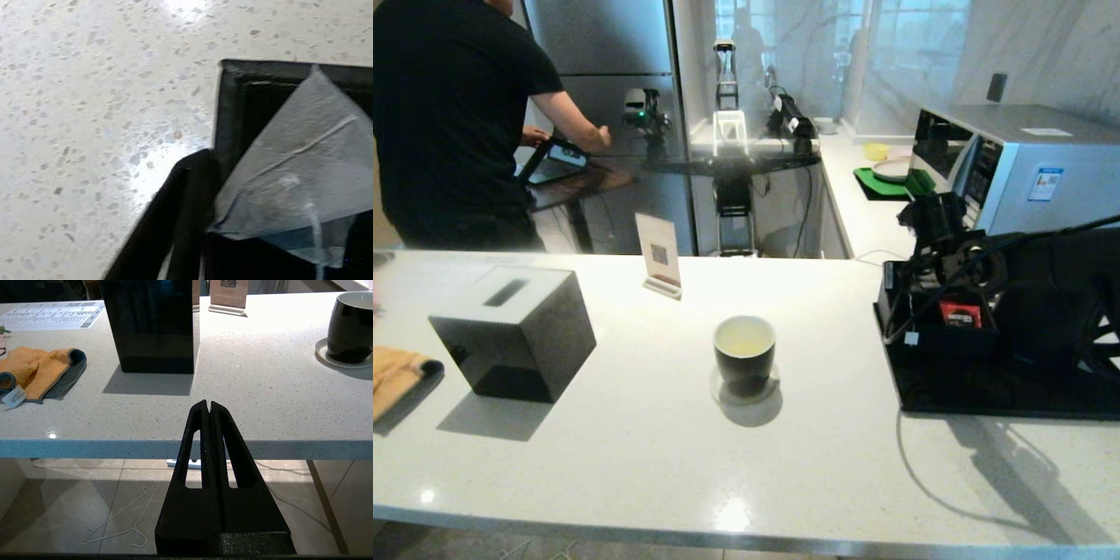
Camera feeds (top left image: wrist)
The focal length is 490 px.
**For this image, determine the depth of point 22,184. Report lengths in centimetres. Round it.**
23 cm

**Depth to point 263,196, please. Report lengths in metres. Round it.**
0.11 m

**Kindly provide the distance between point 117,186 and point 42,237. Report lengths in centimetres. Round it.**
4 cm

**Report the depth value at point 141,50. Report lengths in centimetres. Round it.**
24 cm

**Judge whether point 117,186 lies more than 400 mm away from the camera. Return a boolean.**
false

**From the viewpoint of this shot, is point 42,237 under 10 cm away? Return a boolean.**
false

